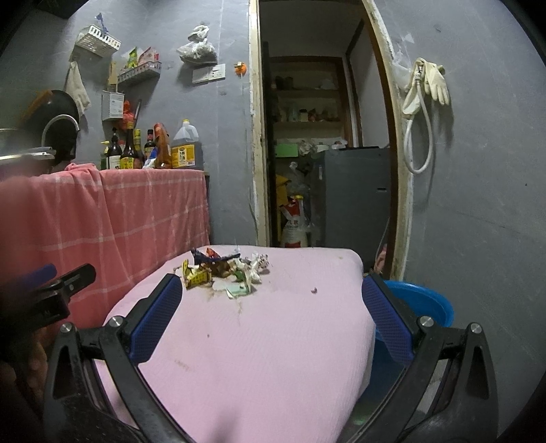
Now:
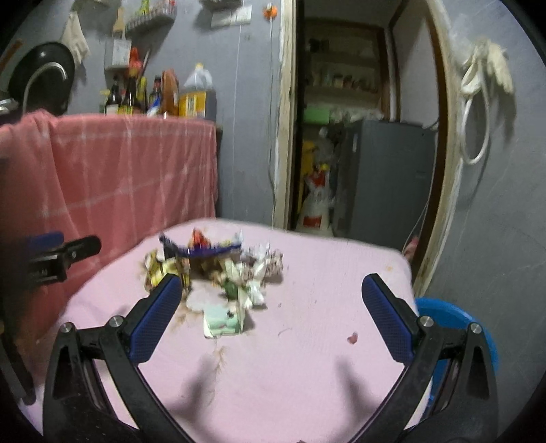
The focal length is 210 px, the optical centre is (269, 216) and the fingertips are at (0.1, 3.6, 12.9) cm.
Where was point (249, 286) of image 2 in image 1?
[250, 271]
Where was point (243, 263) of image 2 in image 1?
[244, 263]
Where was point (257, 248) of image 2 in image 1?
[250, 256]
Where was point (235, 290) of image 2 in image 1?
[243, 274]
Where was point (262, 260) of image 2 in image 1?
[255, 260]
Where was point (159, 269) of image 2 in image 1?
[190, 272]
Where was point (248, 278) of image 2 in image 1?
[249, 269]
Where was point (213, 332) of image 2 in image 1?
[233, 295]
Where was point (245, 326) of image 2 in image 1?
[252, 291]
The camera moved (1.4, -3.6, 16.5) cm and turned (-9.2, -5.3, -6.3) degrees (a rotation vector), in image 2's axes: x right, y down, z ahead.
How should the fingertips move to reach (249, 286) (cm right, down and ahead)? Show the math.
Same point in image 1: (250, 271)
Lens distortion: small
With the camera's turn undone = (250, 271) rotated by (9.2, 5.3, 6.3) degrees = (266, 235)
Shift in y = 235 − 286 = -51 px
Pixels from centre = 235 − 216 = 19 px
Depth = (focal length × move down − pixels from centre × move ahead) / shift = (210 × (-3.6) − 19 × 16.5) / (-51) = (-756 − 313.5) / (-51) = -1069.5 / (-51) = 21.0 cm
Right of the camera ≈ -2.1 cm
Down from the camera ≈ 7.3 cm
From the fingertips = (right, down, depth) − fingertips = (-2.1, 7.3, 21.0) − (0.1, 3.6, 12.9) = (-2.2, 3.7, 8.1) cm
Between the fingers? no
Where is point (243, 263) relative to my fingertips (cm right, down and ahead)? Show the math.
Same point in image 1: (244, 263)
Lens distortion: small
With the camera's turn undone = (244, 263) rotated by (9.2, 5.3, 6.3) degrees = (261, 226)
Shift in y = 226 − 263 = -37 px
Pixels from centre = 226 − 216 = 10 px
Depth = (focal length × move down − pixels from centre × move ahead) / shift = (210 × (-3.6) − 10 × 16.5) / (-37) = (-756 − 165) / (-37) = -921 / (-37) = 24.9 cm
Right of the camera ≈ -3.1 cm
Down from the camera ≈ 5.8 cm
From the fingertips = (right, down, depth) − fingertips = (-3.1, 5.8, 24.9) − (0.1, 3.6, 12.9) = (-3.2, 2.2, 12.0) cm
Between the fingers? no
